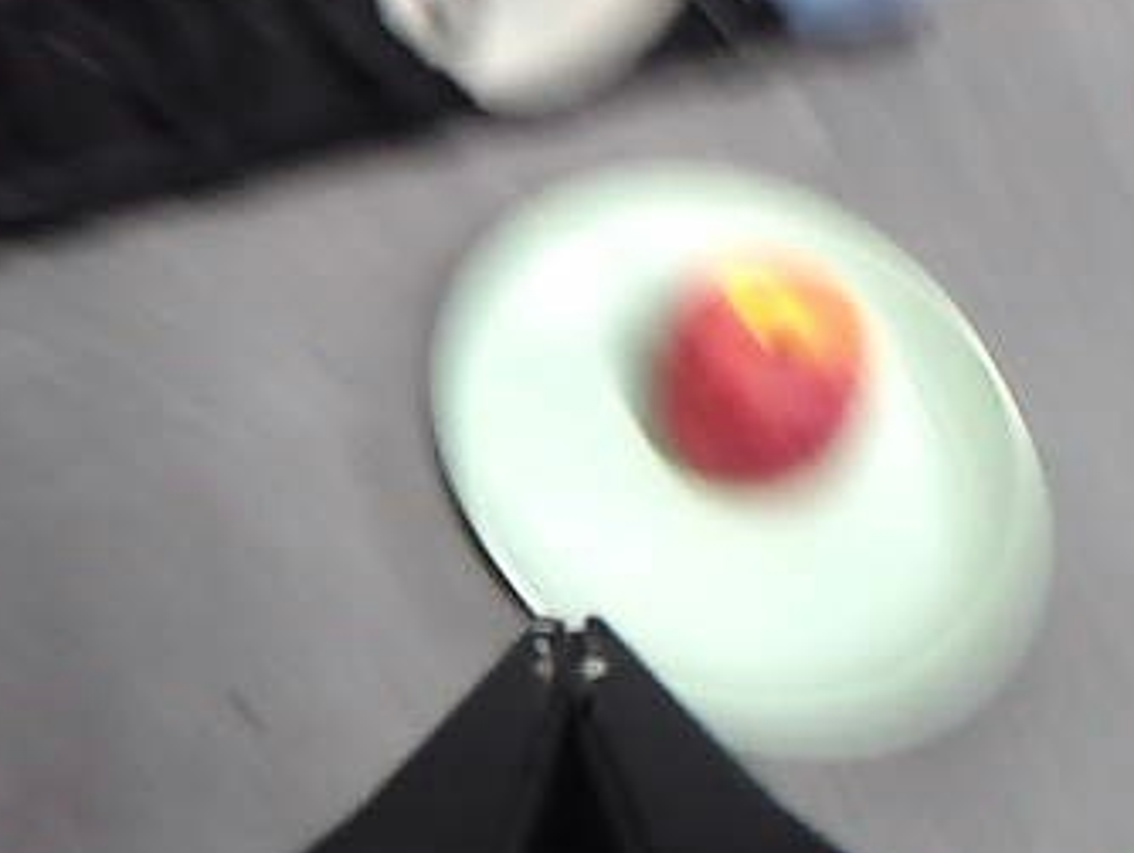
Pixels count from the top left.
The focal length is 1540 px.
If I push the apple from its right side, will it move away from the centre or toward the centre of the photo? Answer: toward the centre
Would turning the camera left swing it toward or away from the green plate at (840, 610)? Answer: away from
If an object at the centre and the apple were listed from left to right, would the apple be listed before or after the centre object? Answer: after
